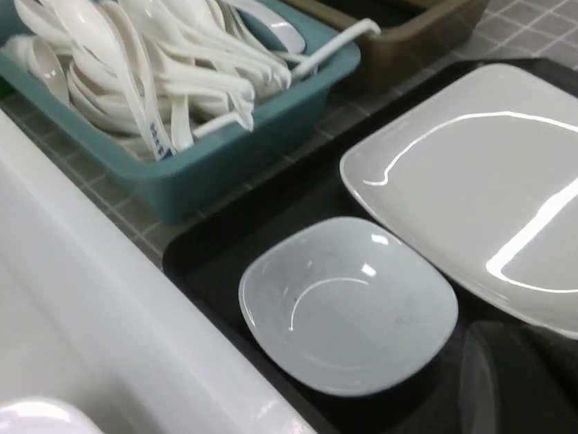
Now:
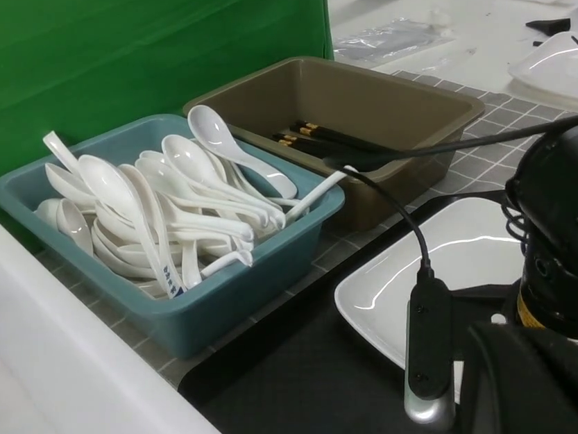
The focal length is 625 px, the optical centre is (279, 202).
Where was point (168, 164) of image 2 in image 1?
[157, 4]
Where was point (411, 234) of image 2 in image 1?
[428, 102]
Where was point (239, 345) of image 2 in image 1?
[231, 214]
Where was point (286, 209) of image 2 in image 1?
[292, 66]
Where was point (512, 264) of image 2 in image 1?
[534, 147]
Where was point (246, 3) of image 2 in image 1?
out of view
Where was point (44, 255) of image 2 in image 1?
[13, 101]
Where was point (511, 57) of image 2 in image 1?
out of view
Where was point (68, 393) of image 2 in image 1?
[40, 259]
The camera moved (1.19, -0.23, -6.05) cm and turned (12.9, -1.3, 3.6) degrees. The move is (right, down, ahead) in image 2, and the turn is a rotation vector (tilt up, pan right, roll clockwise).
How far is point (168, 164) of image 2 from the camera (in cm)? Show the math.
Same point in image 1: (157, 4)
Lens distortion: small
With the camera's turn undone = (157, 4) rotated by (-12.9, 1.3, -3.6) degrees = (169, 158)
Disparity in y = 158 − 164 = -6 px, too small to triangulate
Depth by eye ≈ 63.0 cm
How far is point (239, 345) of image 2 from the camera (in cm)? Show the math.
Same point in image 1: (231, 214)
Lens distortion: small
With the camera's turn undone = (231, 214) rotated by (-12.9, 1.3, -3.6) degrees = (249, 360)
Disparity in y = 360 − 345 = 15 px
Pixels from centre = 360 − 202 = 158 px
Depth = (focal length × move down − pixels from centre × move ahead) / disparity = (625 × (-0.23) − 158 × (-6.05)) / 15 = (-143.75 − (-955.9)) / 15 = 812.15 / 15 = 54.1 cm
